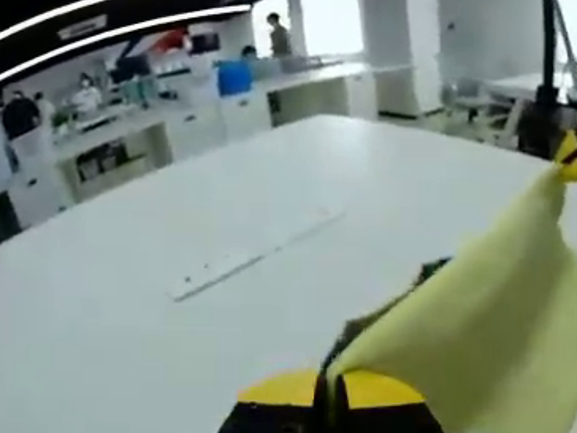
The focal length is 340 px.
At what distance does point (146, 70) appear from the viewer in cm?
523.6

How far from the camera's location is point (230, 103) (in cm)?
229.7

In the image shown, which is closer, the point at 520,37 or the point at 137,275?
the point at 137,275

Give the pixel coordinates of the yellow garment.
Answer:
(504, 330)

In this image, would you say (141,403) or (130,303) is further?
(130,303)

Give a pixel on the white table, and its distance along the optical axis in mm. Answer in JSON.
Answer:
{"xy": [124, 330], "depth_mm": 349}

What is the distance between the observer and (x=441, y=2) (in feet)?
12.704

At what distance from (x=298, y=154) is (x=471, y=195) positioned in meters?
0.426

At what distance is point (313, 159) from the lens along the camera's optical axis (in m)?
0.749

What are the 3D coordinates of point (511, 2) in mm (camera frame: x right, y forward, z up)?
(2827, 3065, 2917)

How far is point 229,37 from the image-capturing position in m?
5.948

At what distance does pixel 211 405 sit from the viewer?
0.822 ft

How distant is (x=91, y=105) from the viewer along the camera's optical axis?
4.782 meters

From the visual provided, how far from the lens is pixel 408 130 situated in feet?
2.832

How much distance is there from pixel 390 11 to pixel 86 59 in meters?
5.125

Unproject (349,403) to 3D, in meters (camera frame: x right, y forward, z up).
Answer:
(0.016, 0.084, -0.053)

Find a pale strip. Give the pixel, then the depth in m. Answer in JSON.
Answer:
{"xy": [251, 254], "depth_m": 0.450}

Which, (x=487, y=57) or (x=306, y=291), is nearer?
(x=306, y=291)

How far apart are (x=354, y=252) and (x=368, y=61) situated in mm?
4568

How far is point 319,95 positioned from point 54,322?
3186 millimetres
